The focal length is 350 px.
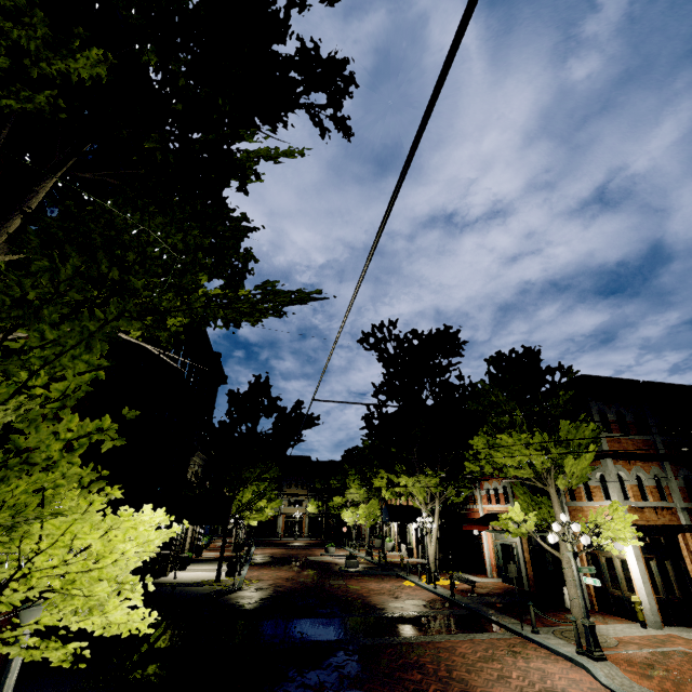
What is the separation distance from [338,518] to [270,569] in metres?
33.7

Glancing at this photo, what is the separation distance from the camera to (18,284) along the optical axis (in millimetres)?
1969

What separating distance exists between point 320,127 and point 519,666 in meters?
13.8

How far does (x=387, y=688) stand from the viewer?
8195 millimetres

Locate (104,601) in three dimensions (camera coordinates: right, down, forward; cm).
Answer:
(-139, 147, 199)

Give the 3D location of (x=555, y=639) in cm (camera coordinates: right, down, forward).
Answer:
(680, 954, 1125)

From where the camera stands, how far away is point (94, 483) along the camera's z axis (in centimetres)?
284

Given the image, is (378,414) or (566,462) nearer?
(566,462)

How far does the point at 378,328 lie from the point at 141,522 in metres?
23.7

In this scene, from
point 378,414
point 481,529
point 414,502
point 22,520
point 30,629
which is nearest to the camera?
point 22,520

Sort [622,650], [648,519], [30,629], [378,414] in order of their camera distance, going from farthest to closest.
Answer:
[378,414] → [648,519] → [622,650] → [30,629]

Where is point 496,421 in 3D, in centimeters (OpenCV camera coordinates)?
(641, 319, 1470)

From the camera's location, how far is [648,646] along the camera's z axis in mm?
10945

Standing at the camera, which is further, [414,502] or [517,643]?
[414,502]

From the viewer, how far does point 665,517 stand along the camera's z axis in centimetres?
1452

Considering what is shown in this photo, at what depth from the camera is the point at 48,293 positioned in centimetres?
209

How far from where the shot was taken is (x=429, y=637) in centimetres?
1163

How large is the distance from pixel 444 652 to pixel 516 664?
6.38 ft

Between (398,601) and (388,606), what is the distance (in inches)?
41.0

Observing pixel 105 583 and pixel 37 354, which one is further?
pixel 37 354

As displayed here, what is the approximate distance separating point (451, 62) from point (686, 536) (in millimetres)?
20996

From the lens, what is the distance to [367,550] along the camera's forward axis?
1244 inches

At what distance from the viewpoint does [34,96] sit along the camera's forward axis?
200cm
